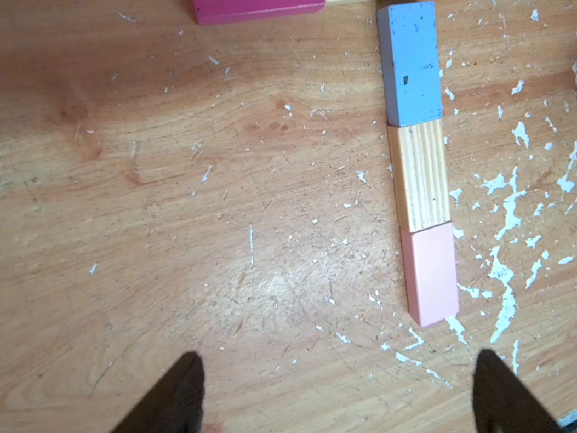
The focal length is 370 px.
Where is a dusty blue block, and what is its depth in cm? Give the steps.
Position in the image: (411, 81)
Endpoints: (382, 66), (438, 62)
Apparent size = sqrt((438 - 382)^2 + (66 - 62)^2) = 56 px
Real size ≈ 3.1 cm
Distance from the camera = focal length * real size / apparent size = 370 * 3.1 / 56 = 20.5 cm
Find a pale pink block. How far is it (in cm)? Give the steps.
Position in the image: (429, 252)
Endpoints: (426, 229), (436, 321)
Apparent size = sqrt((436 - 426)^2 + (321 - 229)^2) = 93 px
Real size ≈ 5.9 cm
Distance from the camera = focal length * real size / apparent size = 370 * 5.9 / 93 = 23.5 cm
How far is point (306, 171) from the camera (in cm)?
20.4
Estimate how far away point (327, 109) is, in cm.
20.3
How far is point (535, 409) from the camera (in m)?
0.07
